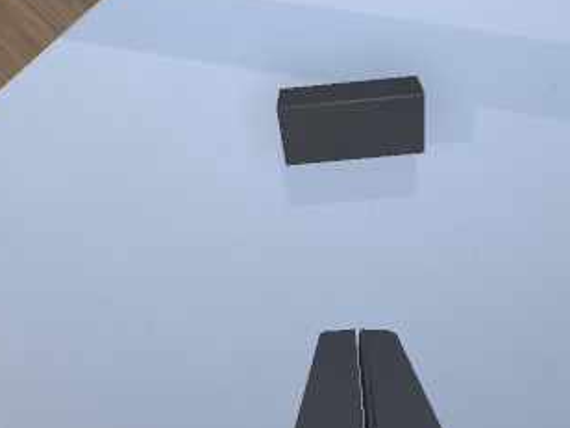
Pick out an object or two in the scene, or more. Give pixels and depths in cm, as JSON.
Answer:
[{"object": "block", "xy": [352, 121], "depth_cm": 33.1}]

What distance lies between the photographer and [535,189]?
395 millimetres

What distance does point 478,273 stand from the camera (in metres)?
0.452

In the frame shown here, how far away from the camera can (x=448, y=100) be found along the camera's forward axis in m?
0.355

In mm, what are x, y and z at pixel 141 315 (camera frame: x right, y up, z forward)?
(-141, -101, 511)

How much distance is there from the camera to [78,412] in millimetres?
612

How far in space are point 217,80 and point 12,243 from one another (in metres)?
0.252

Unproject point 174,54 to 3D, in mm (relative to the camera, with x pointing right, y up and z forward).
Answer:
(-77, 115, 352)

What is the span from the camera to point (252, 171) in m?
0.404

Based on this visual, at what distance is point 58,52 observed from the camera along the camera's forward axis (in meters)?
0.358

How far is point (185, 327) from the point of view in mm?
518

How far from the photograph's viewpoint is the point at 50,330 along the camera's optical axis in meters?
0.531
